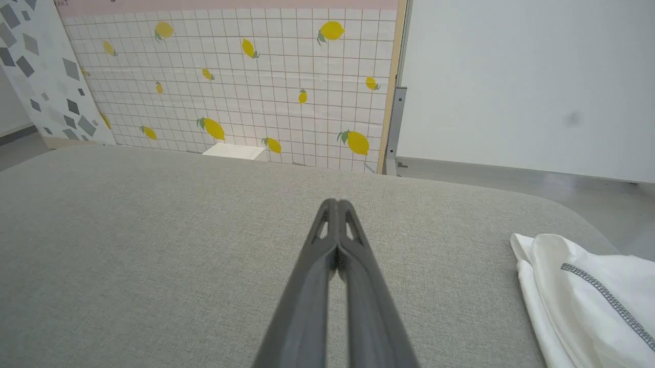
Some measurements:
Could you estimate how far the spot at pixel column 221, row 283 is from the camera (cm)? 24.3 centimeters
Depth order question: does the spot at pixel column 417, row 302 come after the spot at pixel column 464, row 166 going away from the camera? no
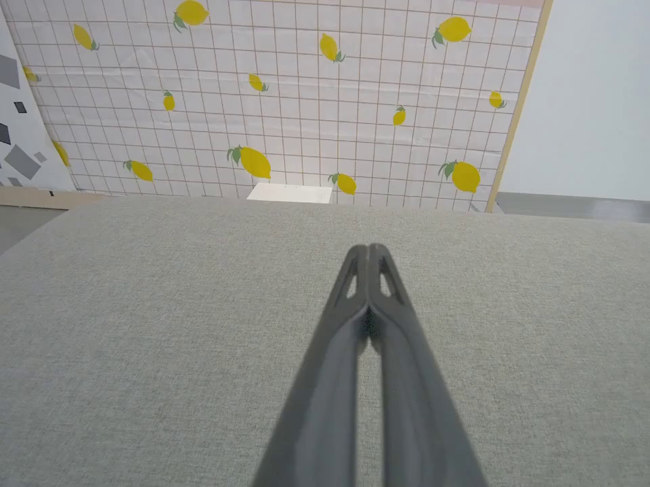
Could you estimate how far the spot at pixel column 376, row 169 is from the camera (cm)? 92.3 centimeters
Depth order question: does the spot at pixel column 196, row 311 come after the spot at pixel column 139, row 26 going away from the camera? no
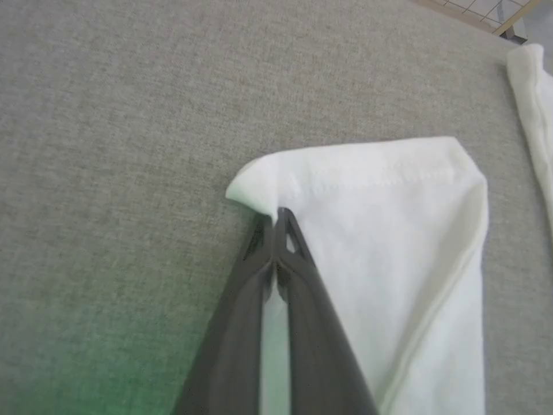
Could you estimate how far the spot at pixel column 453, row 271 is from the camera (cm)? 11.4 centimeters
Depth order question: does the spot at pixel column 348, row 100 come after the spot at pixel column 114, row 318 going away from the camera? yes
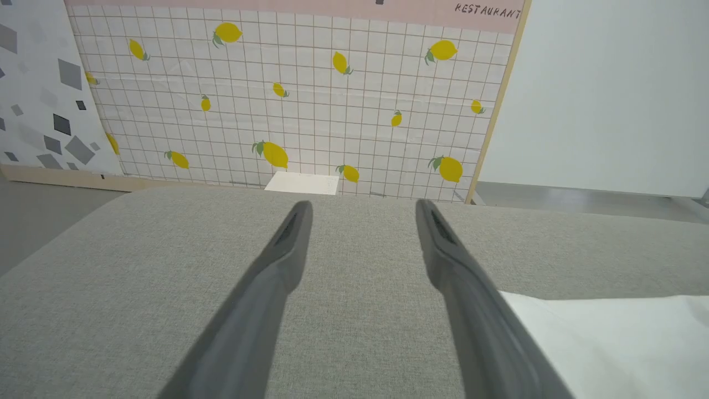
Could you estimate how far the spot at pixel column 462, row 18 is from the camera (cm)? 70.8 centimeters
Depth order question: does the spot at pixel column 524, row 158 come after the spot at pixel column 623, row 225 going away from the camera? yes
